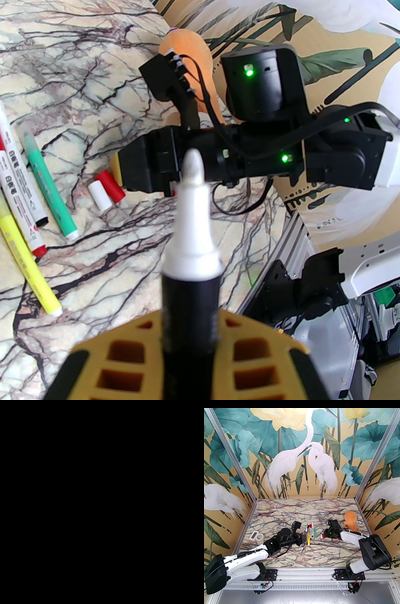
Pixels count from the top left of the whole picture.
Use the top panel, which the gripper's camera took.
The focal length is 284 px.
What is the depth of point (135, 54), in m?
0.474
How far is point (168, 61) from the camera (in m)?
0.276
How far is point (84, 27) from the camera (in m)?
0.407
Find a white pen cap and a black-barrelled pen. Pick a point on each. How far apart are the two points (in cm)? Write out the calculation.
White pen cap: pixel (101, 196), depth ≈ 29.0 cm
Black-barrelled pen: pixel (190, 244), depth ≈ 5.8 cm
Difference in the image plane ≈ 9.3 cm
Depth difference = 29.0 − 5.8 = 23.2 cm
Straight-line distance = √(difference in the image plane² + depth difference²) = √(9.3² + 23.2²) = 25.0 cm
